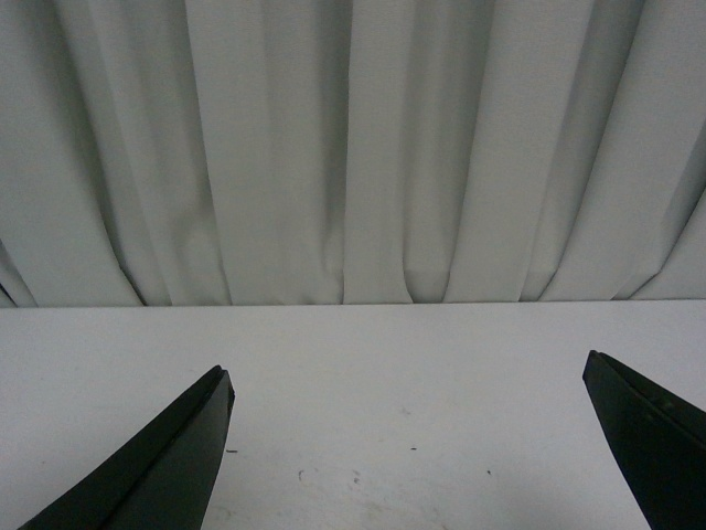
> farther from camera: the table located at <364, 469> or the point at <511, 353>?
the point at <511, 353>
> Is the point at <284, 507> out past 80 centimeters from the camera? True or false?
false
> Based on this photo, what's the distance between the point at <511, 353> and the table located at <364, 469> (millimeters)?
~221 millimeters
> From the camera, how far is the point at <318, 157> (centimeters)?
~44.6 centimeters
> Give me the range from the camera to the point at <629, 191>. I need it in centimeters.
~45.2 centimeters
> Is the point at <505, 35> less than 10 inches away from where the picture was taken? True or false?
false
